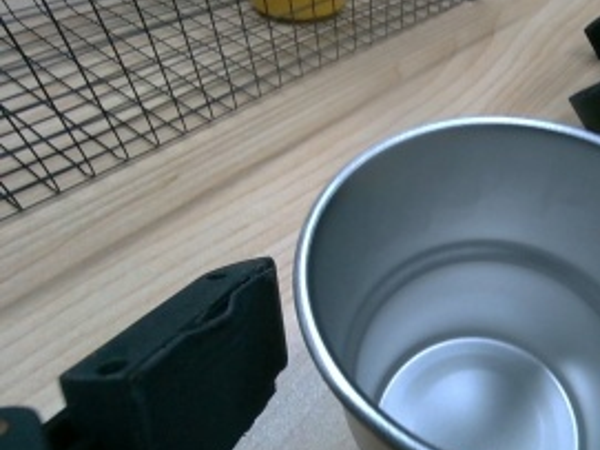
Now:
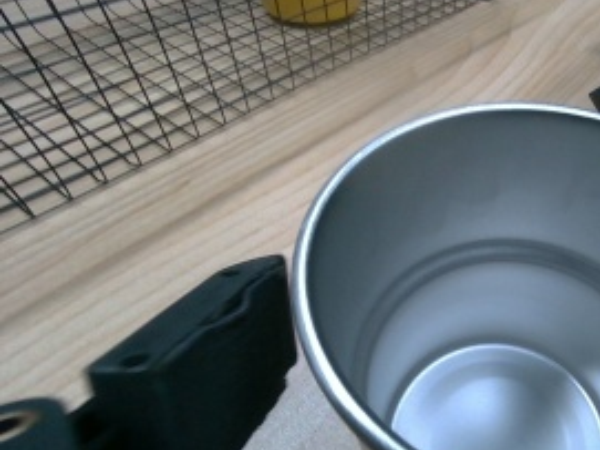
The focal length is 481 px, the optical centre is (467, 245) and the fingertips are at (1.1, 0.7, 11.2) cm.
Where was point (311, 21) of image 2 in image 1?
[298, 17]
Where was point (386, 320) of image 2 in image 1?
[375, 312]
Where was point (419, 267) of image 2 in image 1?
[406, 265]
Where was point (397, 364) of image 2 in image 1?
[385, 354]
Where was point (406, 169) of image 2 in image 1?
[395, 175]
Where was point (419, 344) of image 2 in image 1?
[406, 336]
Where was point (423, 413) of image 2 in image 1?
[408, 400]
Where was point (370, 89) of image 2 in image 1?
[357, 87]
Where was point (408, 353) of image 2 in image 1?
[395, 344]
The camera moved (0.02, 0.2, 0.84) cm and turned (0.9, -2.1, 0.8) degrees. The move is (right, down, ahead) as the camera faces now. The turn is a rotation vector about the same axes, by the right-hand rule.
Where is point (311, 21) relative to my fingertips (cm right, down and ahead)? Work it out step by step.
Match in image 1: (298, 17)
Lens distortion: small
With the camera's turn undone = (298, 17) rotated by (-0.9, 2.1, -0.8) degrees = (316, 31)
Shift in y = 31 − 21 = 10 px
Pixels from centre = 31 − 245 = -214 px
Depth = (focal length × move down − pixels from centre × move ahead) ÷ shift = (481 × 0.2 − (-214) × 0.84) ÷ 10 = (96.2 − (-179.76)) ÷ 10 = 275.96 ÷ 10 = 27.6 cm
Right of the camera ≈ -9.0 cm
Down from the camera ≈ -13.0 cm
From the fingertips = (right, down, depth) − fingertips = (-9.0, -13.0, 27.6) − (1.1, 0.7, 11.2) = (-10.1, -13.7, 16.4) cm
Would the fingertips close on that exact spot? no
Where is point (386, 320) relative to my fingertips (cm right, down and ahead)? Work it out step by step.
Match in image 1: (375, 312)
Lens distortion: small
With the camera's turn undone = (375, 312) rotated by (-0.9, 2.1, -0.8) degrees = (394, 320)
Shift in x = 394 − 386 = 8 px, too small to triangulate
Depth by eye ≈ 10.1 cm
Right of the camera = (x − centre x) × depth ÷ focal length = (386 − 467) × 10.1 ÷ 481 = -1.7 cm
Down from the camera = (y − centre y) × depth ÷ focal length = (320 − 245) × 10.1 ÷ 481 = 1.6 cm
From the fingertips = (right, down, depth) − fingertips = (-1.7, 1.6, 10.1) − (1.1, 0.7, 11.2) = (-2.8, 0.9, -1.1) cm
Would the fingertips close on that exact spot? maybe
